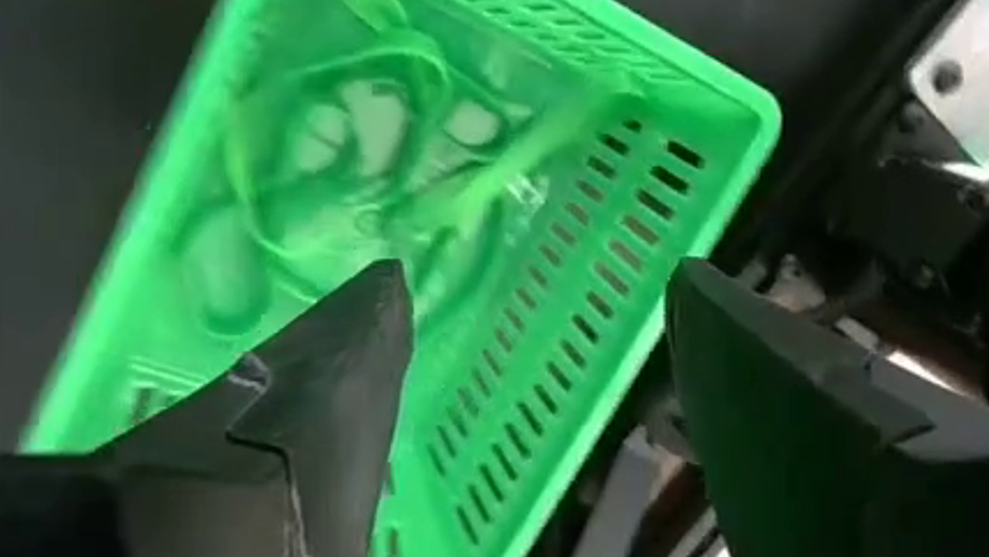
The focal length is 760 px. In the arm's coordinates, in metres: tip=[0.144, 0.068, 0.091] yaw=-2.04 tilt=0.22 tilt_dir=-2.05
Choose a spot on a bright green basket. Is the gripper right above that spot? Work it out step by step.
Bright green basket: pixel (435, 176)
Going straight down, the gripper lands at: (441, 117)
Offset right in the picture: about -0.002 m
Offset up in the picture: about -0.017 m
Picture right, in the arm's axes = (cos(yaw), sin(yaw)) = (cos(-2.04), sin(-2.04)) = (-0.452, -0.892)
Picture up, in the arm's axes = (-sin(yaw), cos(yaw)) = (0.892, -0.452)
Move = offset right * picture right + offset up * picture up = -0.002 * (-0.452, -0.892) + (-0.017) * (0.892, -0.452) = (-0.014, 0.009) m
Goal = tip + move = (0.144, 0.068) + (-0.014, 0.009) = (0.130, 0.077) m
Length of the move = sqrt((-0.014)^2 + 0.009^2) = 0.017 m
Lined up (within 0.02 m)? 0.017 < 0.02, so yes
